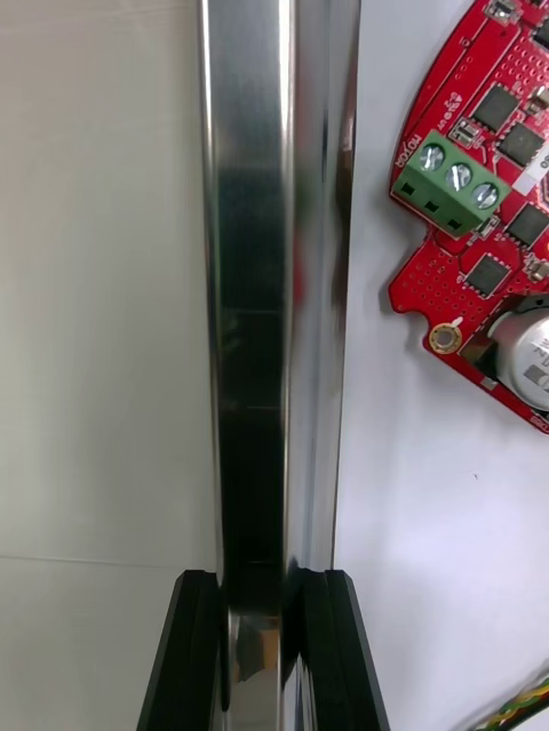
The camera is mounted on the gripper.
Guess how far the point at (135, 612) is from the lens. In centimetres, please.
13.1 cm, roughly.

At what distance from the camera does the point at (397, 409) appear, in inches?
Somewhere near 3.9 in.

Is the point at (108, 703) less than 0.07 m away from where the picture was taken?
no

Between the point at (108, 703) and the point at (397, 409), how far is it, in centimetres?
13.8 cm or so.

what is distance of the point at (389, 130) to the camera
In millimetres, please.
It's 82 mm away.

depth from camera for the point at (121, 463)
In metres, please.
Its depth is about 0.113 m.

